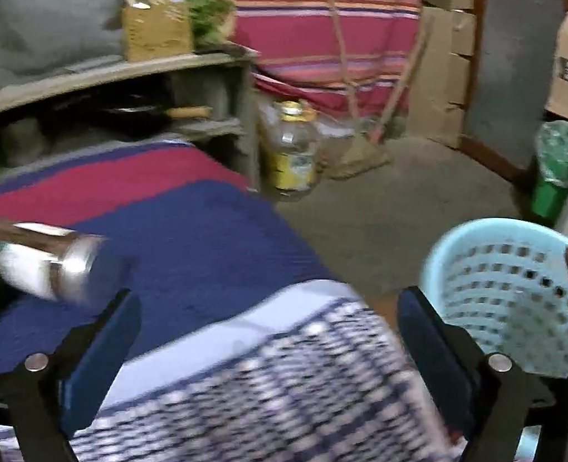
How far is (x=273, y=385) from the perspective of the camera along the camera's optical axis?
0.609 feet

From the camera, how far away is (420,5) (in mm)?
1261

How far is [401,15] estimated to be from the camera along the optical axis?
4.142 feet

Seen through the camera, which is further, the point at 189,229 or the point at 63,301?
the point at 189,229

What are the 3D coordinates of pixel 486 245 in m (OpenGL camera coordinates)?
(0.204, -0.019, -0.305)

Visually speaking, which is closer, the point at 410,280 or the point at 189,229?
the point at 189,229

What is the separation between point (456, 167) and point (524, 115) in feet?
1.385

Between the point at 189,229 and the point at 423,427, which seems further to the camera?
the point at 189,229

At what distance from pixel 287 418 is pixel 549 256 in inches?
12.49

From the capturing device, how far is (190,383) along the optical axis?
187 mm

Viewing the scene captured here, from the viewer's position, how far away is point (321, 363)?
194 millimetres

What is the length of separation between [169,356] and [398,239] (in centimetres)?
99.0

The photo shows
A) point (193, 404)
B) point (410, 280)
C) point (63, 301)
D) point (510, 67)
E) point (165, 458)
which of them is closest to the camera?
point (165, 458)

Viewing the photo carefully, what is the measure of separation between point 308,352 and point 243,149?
0.744m

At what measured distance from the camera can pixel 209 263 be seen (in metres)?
0.263

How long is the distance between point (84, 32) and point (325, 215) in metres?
0.916

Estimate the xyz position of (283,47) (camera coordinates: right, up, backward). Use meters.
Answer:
(0.005, 0.682, -1.160)

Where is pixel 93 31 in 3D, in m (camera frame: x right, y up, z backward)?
(-0.431, 0.443, -0.594)

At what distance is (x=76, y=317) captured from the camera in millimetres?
219

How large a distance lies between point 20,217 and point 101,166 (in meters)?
0.119

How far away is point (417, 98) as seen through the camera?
1552mm

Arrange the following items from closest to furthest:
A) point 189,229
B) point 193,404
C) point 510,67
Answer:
point 193,404
point 189,229
point 510,67

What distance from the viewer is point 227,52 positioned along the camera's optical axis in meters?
0.686
